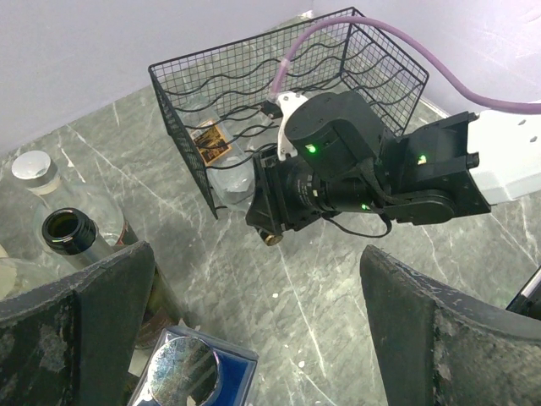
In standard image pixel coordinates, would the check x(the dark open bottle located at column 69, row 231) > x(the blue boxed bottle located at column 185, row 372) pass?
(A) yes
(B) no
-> (B) no
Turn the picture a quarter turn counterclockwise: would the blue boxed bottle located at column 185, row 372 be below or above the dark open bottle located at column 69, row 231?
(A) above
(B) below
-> (A) above
